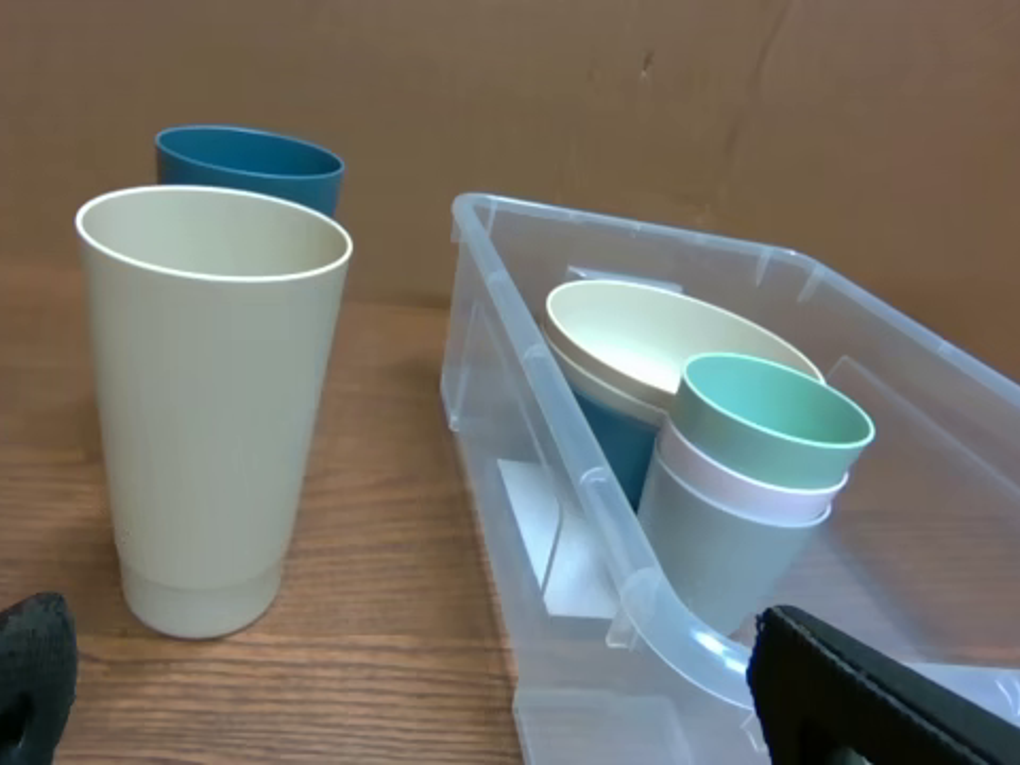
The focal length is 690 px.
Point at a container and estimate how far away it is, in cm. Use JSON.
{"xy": [948, 564], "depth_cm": 36.0}
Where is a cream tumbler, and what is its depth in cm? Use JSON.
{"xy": [253, 317], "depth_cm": 20.6}
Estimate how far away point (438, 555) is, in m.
0.356
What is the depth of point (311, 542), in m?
0.348
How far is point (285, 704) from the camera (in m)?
0.267
